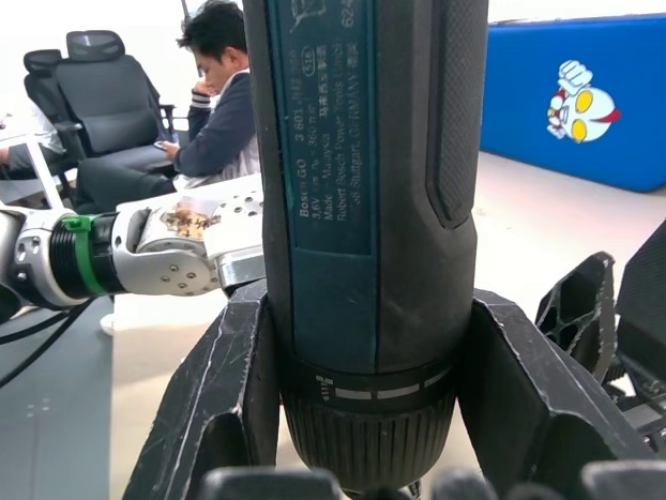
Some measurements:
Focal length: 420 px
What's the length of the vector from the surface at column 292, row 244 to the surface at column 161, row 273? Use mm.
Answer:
226 mm
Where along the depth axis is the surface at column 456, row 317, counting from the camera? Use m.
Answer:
0.071 m
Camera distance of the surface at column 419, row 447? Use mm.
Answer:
80 mm
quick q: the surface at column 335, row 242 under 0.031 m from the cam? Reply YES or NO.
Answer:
NO
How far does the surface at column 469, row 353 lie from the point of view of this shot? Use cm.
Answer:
8.0 cm
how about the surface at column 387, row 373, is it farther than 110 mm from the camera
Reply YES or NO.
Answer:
NO
